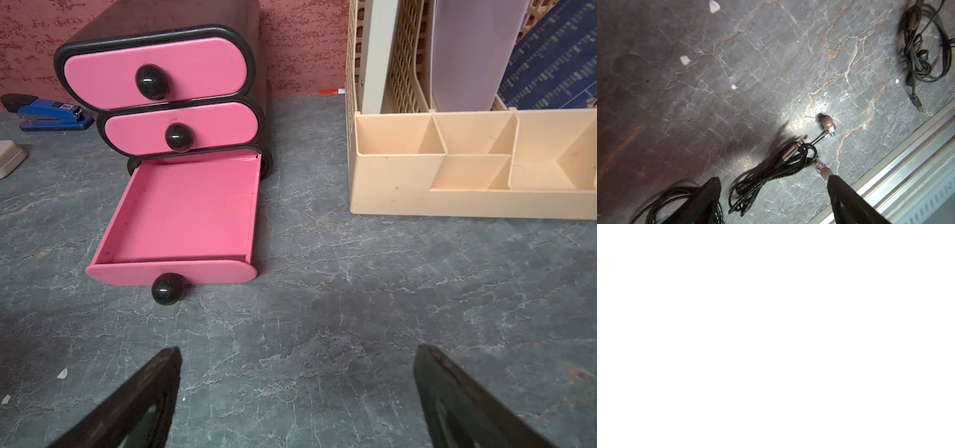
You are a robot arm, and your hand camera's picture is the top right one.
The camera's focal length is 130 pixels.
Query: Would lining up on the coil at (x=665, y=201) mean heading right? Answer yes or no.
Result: no
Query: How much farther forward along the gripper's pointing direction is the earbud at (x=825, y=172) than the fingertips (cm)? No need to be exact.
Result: 3 cm
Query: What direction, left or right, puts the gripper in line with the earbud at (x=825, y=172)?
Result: right
